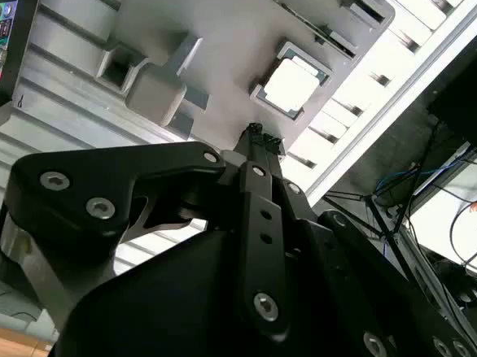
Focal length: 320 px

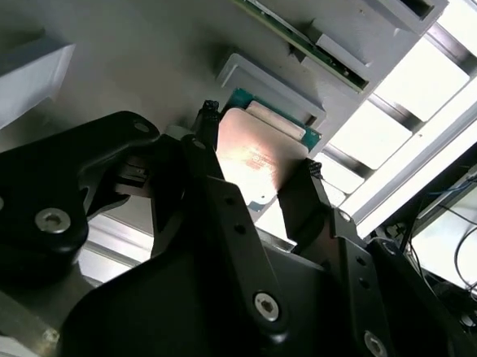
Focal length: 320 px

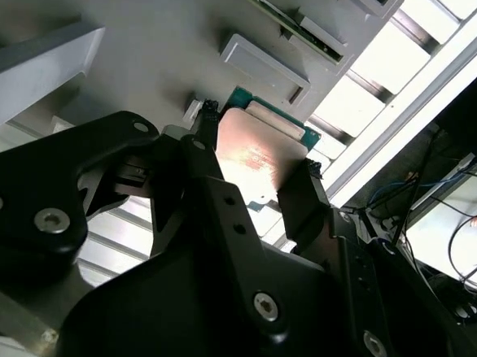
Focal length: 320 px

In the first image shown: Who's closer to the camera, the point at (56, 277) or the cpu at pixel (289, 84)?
the point at (56, 277)
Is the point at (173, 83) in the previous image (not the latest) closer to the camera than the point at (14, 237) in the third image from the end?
no
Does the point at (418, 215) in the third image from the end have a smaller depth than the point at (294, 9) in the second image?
no
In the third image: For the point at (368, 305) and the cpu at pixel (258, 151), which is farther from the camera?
the cpu at pixel (258, 151)
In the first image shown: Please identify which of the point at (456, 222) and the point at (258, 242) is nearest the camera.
the point at (258, 242)
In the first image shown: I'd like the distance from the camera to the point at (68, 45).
31.0 centimetres
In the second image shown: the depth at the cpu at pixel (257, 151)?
14.3 centimetres
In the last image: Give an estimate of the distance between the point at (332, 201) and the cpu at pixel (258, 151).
15.1 centimetres
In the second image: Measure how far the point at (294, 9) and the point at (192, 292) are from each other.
13.4 centimetres
